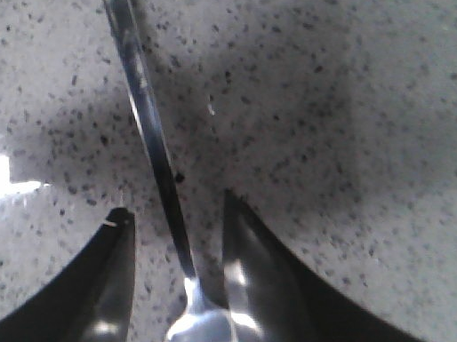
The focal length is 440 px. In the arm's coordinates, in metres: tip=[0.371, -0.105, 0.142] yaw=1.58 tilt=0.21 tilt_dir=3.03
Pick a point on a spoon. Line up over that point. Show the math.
Spoon: at (206, 322)
Going straight down, the gripper lands at: (181, 206)
Error right in the picture ≈ 0.008 m
Error up in the picture ≈ -0.042 m
Picture right, in the arm's axes = (cos(yaw), sin(yaw)) = (cos(1.58), sin(1.58)) = (-0.009, 1.000)
Picture up, in the arm's axes = (-sin(yaw), cos(yaw)) = (-1.000, -0.009)
Move = error right × picture right + error up × picture up = 0.008 × (-0.009, 1.000) + (-0.042) × (-1.000, -0.009) = (0.042, 0.008) m
New position = tip + move = (0.371, -0.105) + (0.042, 0.008) = (0.413, -0.097) m
Distance to move = √(0.042² + 0.008²) = 0.043 m
Lined up before moving (within 0.02 m)? 0.043 ≥ 0.02, so no
